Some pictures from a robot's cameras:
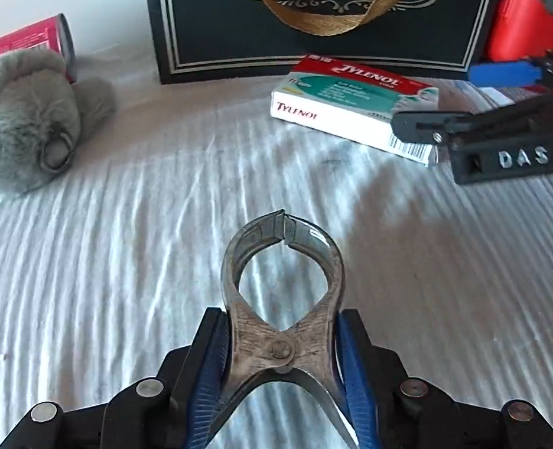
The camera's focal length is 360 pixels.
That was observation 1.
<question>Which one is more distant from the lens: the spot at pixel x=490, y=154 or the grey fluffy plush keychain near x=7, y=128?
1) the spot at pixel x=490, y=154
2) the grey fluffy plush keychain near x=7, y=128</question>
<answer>2</answer>
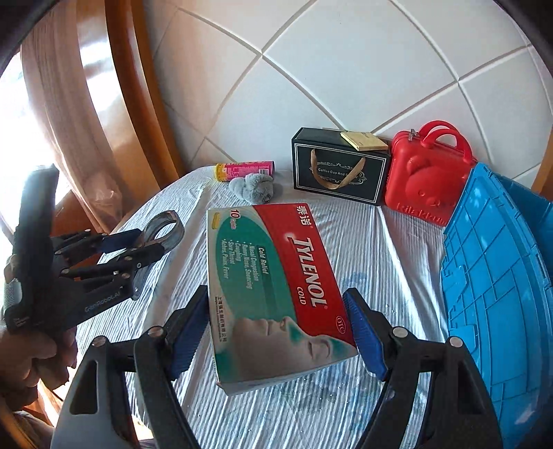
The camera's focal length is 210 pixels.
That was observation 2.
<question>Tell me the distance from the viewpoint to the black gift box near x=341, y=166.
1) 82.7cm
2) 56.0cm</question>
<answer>2</answer>
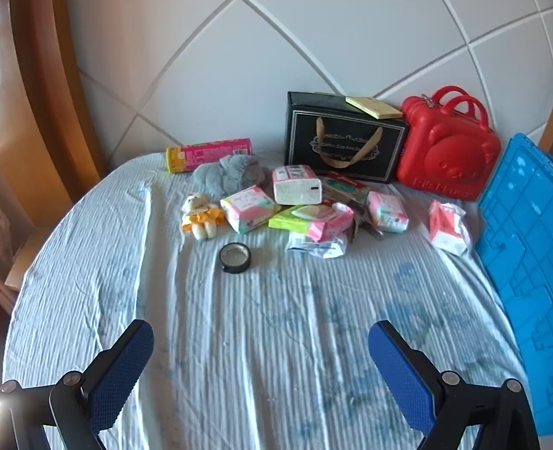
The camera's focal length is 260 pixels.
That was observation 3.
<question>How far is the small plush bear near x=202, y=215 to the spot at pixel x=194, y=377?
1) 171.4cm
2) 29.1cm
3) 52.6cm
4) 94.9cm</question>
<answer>2</answer>
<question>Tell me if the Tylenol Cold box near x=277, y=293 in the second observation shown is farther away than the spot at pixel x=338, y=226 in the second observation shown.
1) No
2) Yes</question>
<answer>1</answer>
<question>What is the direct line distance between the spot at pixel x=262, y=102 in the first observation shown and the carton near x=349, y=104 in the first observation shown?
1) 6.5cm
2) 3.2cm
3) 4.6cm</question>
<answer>1</answer>
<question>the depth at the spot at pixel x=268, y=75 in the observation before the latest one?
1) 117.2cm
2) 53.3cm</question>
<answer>2</answer>
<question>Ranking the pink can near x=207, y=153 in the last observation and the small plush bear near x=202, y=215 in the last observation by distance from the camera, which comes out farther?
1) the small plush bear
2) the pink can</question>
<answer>2</answer>
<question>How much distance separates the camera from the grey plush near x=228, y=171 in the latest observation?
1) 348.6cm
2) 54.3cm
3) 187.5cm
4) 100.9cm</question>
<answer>2</answer>
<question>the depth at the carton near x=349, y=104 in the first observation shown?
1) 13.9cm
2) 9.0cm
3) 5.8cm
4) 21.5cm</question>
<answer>4</answer>
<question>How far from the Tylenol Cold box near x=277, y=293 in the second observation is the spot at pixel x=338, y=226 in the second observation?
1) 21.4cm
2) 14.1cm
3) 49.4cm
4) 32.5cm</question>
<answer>3</answer>
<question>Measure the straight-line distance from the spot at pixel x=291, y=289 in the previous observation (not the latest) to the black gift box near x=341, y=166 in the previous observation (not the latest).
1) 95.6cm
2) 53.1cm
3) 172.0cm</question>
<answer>2</answer>
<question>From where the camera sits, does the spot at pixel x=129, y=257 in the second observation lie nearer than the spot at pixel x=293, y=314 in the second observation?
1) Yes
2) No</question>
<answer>2</answer>
